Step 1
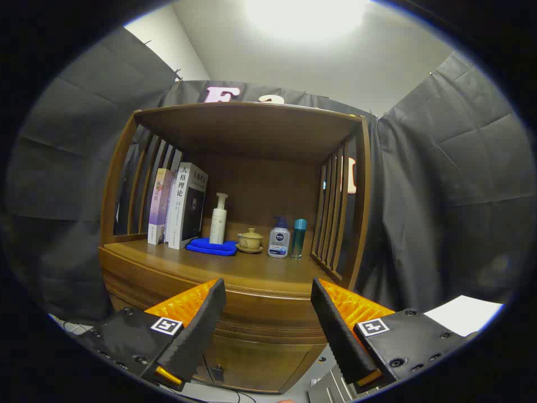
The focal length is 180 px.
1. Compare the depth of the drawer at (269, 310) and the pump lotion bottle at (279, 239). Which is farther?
The pump lotion bottle.
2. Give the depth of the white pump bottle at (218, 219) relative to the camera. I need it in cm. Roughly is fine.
54 cm.
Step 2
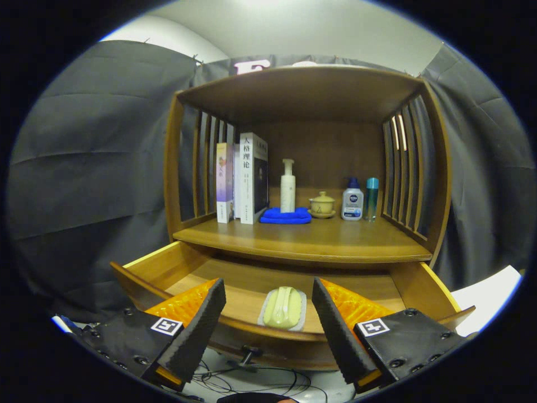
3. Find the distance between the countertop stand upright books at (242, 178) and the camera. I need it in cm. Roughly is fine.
47 cm.
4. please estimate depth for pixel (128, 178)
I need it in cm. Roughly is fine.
71 cm.
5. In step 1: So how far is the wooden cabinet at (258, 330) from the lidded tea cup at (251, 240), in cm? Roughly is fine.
32 cm.
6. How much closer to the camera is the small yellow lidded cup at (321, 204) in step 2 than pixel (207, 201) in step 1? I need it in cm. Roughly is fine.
13 cm.
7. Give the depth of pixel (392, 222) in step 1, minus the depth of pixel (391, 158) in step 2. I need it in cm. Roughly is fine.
39 cm.
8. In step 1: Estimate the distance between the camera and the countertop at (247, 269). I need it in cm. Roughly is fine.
39 cm.
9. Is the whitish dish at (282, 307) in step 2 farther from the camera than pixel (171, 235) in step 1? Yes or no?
No.
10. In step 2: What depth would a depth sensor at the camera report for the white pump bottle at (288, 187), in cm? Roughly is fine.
54 cm.
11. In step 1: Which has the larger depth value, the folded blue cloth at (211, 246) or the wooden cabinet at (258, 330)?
The folded blue cloth.
